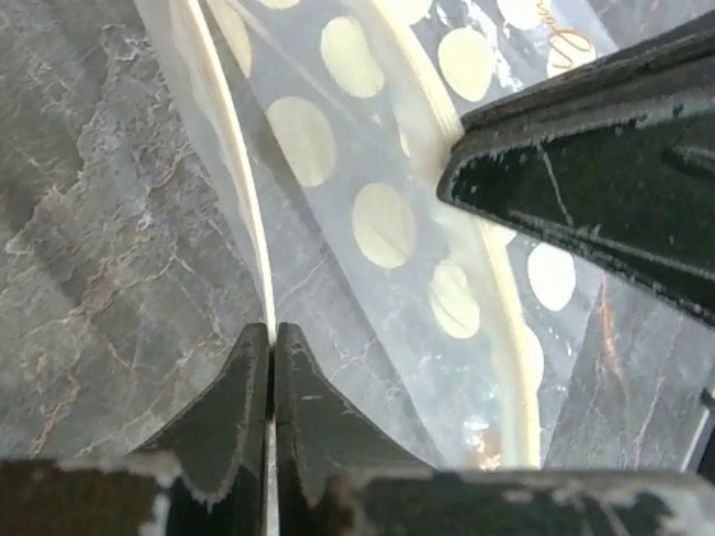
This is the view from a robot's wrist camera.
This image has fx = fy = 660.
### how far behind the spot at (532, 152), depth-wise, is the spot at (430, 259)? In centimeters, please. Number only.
12.6

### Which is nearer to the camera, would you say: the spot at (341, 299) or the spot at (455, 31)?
spot at (341, 299)

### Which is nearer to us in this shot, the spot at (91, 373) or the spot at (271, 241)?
spot at (91, 373)

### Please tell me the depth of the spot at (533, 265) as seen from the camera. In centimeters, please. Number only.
27.6

